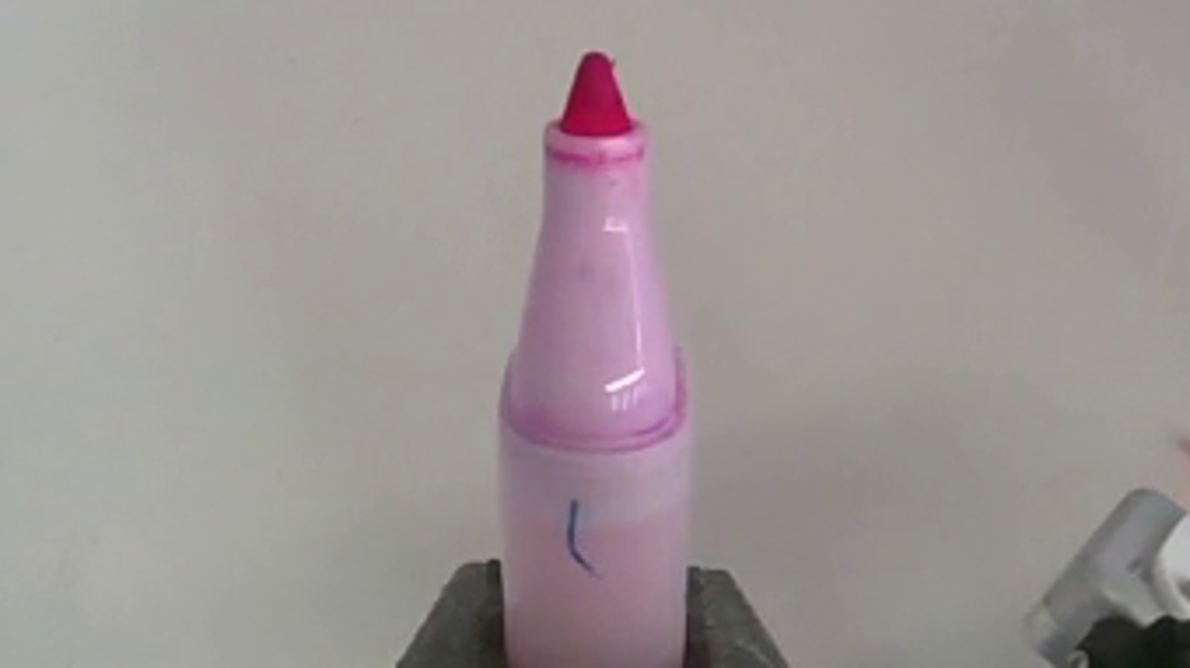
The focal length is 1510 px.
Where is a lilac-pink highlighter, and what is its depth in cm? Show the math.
Pixel: (593, 484)
Edge pixels: (505, 624), (684, 624)
Size in the image = 684 - 505 = 179 px
Physical size ≈ 1.4 cm
Distance from the camera = focal length * physical size / size in the image = 1510 * 1.4 / 179 = 11.8 cm
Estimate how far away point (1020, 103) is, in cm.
62.9
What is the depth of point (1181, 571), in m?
0.288
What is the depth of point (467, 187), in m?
0.537
